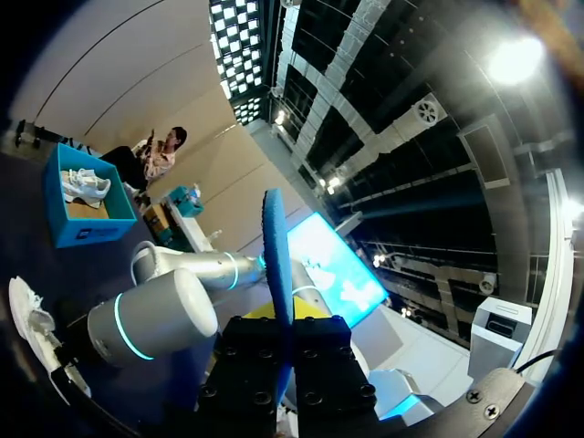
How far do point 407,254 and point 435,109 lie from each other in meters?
4.606

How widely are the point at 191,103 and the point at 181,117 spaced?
213mm

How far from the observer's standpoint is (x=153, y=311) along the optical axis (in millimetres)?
154

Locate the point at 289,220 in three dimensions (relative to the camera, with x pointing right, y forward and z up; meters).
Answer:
(-0.006, 2.258, 0.038)

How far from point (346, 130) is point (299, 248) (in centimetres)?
429.4

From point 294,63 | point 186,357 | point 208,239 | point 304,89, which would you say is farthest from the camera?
point 304,89

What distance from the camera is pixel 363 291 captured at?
1.445 m

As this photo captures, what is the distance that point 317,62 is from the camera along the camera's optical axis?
3.598 m

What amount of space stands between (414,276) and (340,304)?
232.57 inches

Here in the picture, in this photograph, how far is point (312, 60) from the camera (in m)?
3.638

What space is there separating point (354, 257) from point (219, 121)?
2485 mm

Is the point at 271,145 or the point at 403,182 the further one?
the point at 271,145

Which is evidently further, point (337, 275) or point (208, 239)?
point (208, 239)

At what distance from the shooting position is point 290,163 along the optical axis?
24.302ft

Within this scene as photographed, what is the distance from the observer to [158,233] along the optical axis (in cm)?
158.4

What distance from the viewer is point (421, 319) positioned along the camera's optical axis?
5632 millimetres

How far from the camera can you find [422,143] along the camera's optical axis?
3.132 meters

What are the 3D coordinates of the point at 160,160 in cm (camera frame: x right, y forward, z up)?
(-132.7, 156.9, 64.7)

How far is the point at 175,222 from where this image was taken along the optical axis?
1.732m

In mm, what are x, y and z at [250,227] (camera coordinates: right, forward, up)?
(-470, 2251, -48)

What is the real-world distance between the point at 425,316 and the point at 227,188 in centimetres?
804.4

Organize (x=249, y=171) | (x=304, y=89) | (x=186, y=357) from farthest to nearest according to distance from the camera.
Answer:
(x=304, y=89), (x=249, y=171), (x=186, y=357)

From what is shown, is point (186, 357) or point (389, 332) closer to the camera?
point (186, 357)
